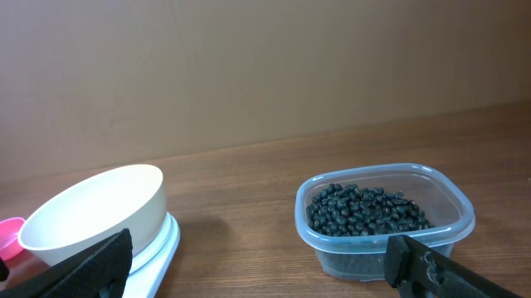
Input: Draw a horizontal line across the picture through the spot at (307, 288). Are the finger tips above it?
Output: Yes.
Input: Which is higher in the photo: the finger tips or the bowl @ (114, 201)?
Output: The bowl @ (114, 201).
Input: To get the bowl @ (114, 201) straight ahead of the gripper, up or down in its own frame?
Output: Down.
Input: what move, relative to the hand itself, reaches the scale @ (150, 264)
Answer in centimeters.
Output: Left: 13.6 cm, down: 19.0 cm and forward: 16.2 cm.
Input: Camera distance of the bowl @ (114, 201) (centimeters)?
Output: About 40.5 cm.
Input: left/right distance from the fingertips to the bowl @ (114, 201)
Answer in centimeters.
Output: Left: 22.6 cm.
